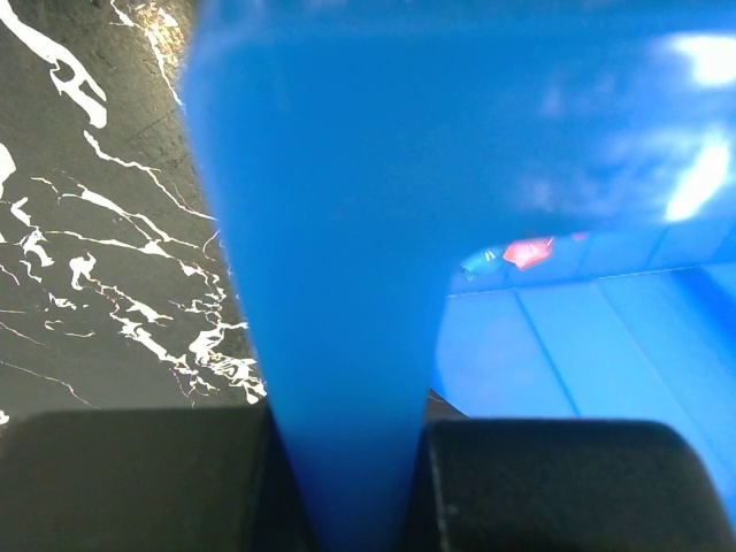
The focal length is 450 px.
(1) What is the distance between the camera and pixel [151, 337]? Report lengths in cm. Roughly is fine. Number only.
Solution: 25
(2) Find the distance between pixel [85, 375] and the camera. Report lengths in cm. Roughly is fine. Number only.
Solution: 26
(3) Estimate the distance from the camera to pixel [119, 330]. Report lengths in cm. Roughly is fine. Number only.
Solution: 24
(4) I want to know how far pixel [46, 110] is from the camera. Report lengths in cm. Roughly is fine. Number only.
Solution: 17
(5) I need the depth offset of pixel [2, 370] relative to pixel [110, 235], please. Report lengths in cm. Roughly is fine. Number only.
Solution: 4
